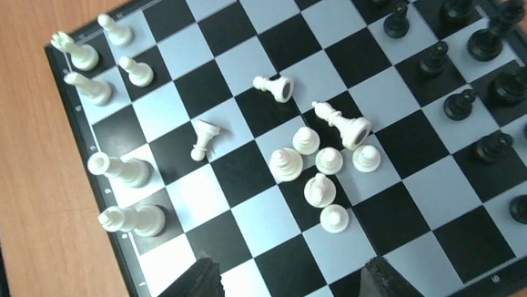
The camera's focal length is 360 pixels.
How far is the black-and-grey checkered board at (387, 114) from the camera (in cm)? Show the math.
Actual size ≈ 23.5 cm
Edges: (158, 204), (523, 61)
Size in the image = √((523 - 158)² + (204 - 61)²) = 392 px
Depth = focal length × actual size / size in the image = 360 × 23.5 / 392 = 21.6 cm
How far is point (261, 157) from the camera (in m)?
0.22
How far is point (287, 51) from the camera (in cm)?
23.0
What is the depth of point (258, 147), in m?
0.22
